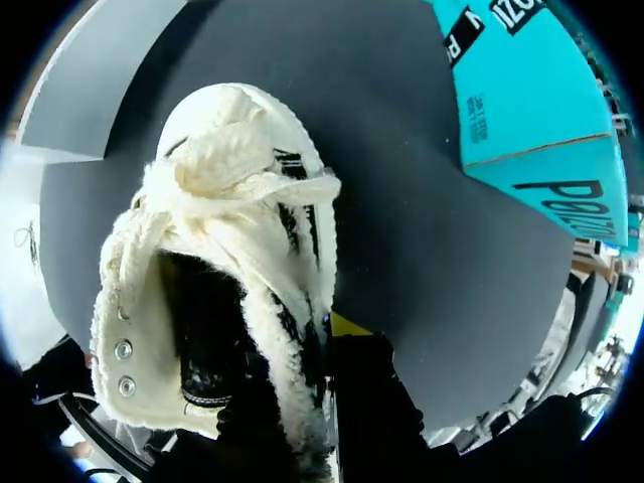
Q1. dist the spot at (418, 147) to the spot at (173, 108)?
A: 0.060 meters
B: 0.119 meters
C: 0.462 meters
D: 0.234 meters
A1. D

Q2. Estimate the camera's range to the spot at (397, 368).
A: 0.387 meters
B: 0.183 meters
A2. B

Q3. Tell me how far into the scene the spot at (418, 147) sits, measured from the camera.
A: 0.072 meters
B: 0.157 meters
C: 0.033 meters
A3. B

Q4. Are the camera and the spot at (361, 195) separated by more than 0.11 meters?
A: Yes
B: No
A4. A

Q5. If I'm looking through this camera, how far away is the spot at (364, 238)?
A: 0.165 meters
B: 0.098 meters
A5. A

